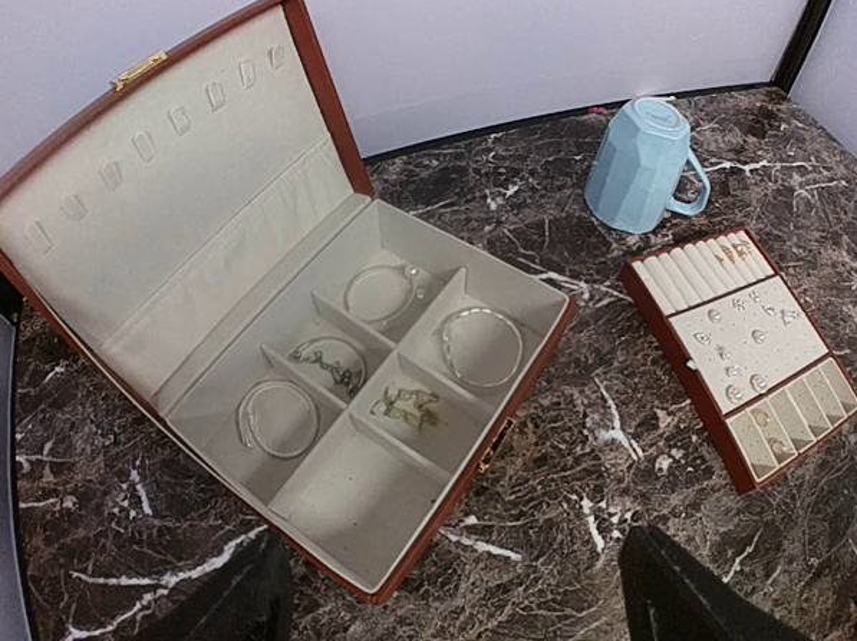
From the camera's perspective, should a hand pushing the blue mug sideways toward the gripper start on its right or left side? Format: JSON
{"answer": "right"}
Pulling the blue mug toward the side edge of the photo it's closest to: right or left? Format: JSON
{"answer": "right"}
